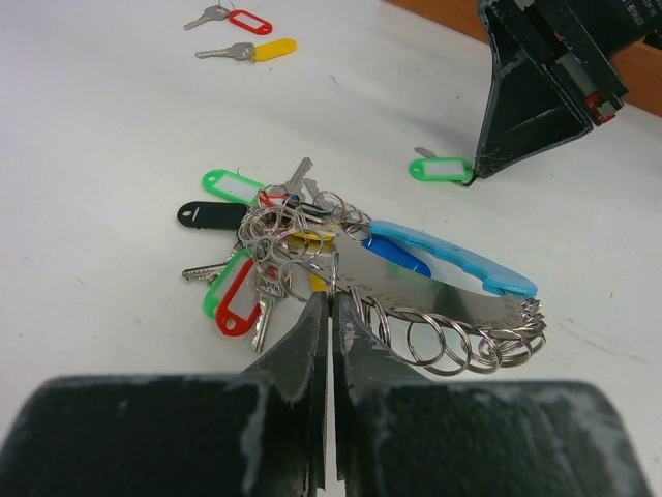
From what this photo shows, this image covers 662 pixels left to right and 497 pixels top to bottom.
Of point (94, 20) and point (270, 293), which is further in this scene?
point (94, 20)

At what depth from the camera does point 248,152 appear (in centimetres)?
29.9

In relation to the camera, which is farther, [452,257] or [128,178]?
[128,178]

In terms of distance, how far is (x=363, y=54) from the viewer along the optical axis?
38.5 cm

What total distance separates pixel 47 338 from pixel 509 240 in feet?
0.935

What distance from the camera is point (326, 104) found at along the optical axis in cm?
33.8

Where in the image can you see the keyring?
(440,168)

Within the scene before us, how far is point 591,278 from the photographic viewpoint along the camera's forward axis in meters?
0.268

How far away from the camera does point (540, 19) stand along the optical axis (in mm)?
213

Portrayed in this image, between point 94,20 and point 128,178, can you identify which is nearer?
point 128,178

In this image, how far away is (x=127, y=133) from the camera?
29.8 centimetres

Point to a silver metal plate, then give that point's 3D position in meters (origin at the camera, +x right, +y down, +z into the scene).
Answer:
[414, 296], at (0.035, 0.022, 0.184)

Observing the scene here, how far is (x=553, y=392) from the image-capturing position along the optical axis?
3.3 cm

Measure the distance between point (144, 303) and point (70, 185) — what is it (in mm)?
108

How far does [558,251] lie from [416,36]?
267mm

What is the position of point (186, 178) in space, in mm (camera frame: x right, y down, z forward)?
(-104, -48, 279)

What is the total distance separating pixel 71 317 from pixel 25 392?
4.1cm

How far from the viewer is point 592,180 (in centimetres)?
32.0

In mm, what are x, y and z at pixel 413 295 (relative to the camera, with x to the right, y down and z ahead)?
(35, 22, 184)
